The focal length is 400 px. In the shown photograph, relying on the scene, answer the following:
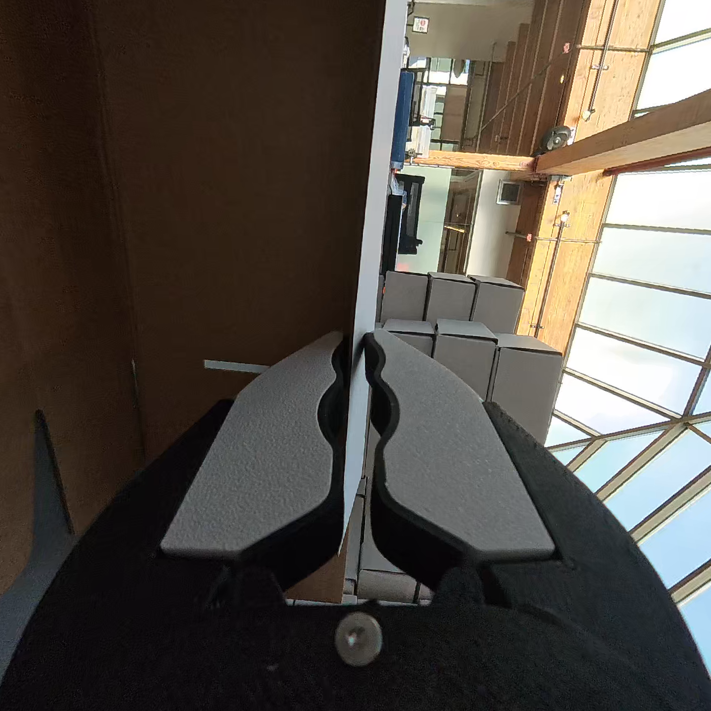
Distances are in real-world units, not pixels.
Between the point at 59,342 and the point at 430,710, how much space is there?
0.143 m

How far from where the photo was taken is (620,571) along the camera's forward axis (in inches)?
2.37

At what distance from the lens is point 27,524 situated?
0.125 meters

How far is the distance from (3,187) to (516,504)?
0.146 meters

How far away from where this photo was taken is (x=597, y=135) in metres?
4.200

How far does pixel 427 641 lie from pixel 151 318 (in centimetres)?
15.9

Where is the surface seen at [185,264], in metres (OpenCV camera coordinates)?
(-0.067, -0.036, 0.159)

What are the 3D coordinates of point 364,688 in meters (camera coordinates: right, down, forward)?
(0.001, 0.038, 0.045)

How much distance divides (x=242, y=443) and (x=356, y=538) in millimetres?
354

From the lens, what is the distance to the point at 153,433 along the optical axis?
0.608 feet

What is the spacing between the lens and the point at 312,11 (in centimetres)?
12.5

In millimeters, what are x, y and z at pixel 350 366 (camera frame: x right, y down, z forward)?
(-1, 3, 124)

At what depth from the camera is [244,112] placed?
5.49 inches

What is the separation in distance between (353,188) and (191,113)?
2.43 inches

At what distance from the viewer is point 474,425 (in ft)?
0.288

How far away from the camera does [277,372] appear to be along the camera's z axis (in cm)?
10.5

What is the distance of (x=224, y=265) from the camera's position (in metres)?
0.159
